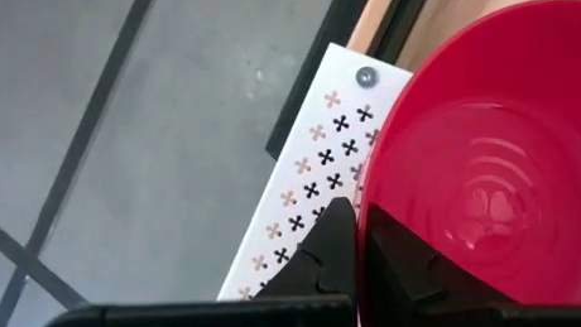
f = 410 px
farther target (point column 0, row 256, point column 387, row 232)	Point column 0, row 256.
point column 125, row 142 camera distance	1.5 metres.
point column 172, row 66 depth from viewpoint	1.4 metres.
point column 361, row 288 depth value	0.1 metres.
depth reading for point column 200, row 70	1.4 metres.
